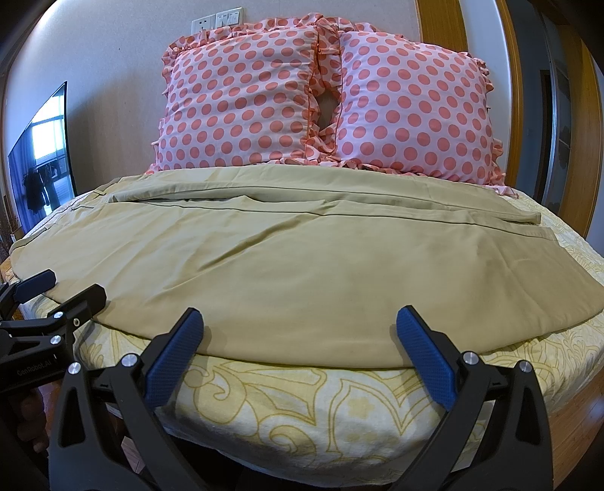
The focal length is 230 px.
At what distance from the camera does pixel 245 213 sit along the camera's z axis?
0.24 metres

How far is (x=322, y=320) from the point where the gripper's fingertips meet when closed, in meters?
0.01

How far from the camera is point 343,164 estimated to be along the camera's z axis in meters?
0.43

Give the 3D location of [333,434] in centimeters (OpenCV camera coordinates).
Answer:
(1.2, 7.1, 6.7)

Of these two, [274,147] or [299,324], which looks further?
[274,147]

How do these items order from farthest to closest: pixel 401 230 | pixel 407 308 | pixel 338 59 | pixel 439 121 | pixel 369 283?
pixel 338 59
pixel 439 121
pixel 401 230
pixel 369 283
pixel 407 308

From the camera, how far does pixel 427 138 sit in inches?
14.70

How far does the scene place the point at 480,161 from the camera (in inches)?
14.28

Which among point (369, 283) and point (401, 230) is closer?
point (369, 283)

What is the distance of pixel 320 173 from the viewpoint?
1.106 feet

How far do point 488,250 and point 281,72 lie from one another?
1.737 ft

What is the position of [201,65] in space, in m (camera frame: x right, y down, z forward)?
(-0.257, -0.469, 0.419)

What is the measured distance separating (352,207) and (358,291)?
0.13m

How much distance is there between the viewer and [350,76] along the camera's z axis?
0.41 meters

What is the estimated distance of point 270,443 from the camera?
0.07 metres

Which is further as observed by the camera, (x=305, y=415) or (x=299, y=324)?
(x=299, y=324)

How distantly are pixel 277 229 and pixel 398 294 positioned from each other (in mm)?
121

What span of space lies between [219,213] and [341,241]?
0.14 metres

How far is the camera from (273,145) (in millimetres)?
456

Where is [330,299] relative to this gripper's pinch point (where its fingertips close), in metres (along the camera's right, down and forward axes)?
(0.016, -0.006, 0.003)

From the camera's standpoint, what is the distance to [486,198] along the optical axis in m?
0.30

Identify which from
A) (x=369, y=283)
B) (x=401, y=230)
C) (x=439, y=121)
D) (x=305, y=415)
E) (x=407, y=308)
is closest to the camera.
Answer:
(x=305, y=415)

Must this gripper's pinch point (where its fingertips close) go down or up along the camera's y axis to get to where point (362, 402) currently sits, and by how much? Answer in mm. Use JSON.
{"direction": "down", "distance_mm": 27}

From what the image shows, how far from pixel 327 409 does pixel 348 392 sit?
0.039 feet

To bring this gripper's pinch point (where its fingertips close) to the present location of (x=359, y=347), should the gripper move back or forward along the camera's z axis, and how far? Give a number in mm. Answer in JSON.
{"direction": "back", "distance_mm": 27}

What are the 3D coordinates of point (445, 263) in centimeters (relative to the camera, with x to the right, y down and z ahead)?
(10.8, 1.2, 15.0)

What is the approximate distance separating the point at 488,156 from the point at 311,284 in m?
0.52
